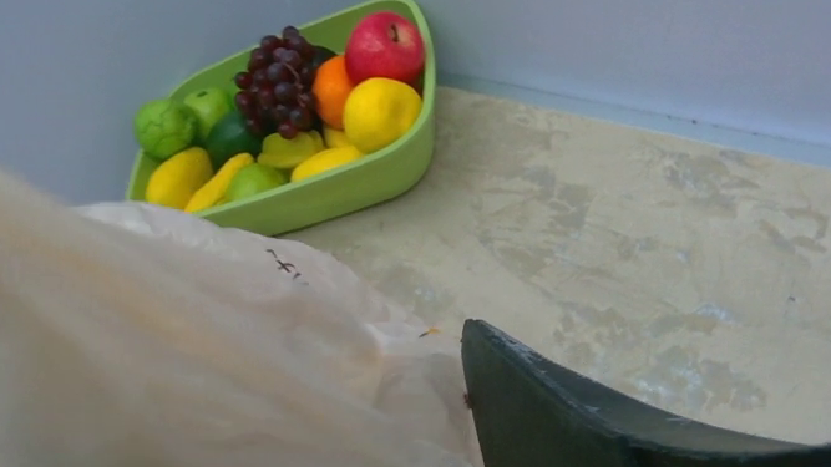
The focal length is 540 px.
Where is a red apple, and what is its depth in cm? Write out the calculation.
Pixel: (386, 46)
Endpoints: (346, 47), (424, 47)
Span in the image = 424 - 346 = 78 px
True span ~ 7.2 cm
Distance = focal length * true span / span in the image = 540 * 7.2 / 78 = 49.8 cm
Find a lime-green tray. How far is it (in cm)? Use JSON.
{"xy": [379, 177], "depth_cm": 49.4}
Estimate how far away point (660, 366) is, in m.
0.35
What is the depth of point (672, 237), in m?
0.40
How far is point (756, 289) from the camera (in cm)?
35.5
